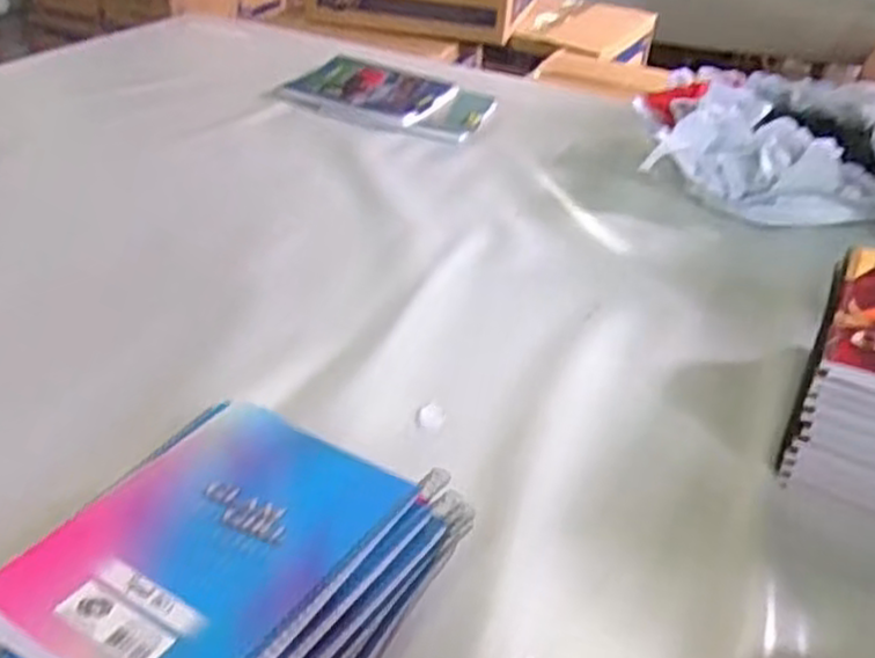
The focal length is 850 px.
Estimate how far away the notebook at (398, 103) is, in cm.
124.8
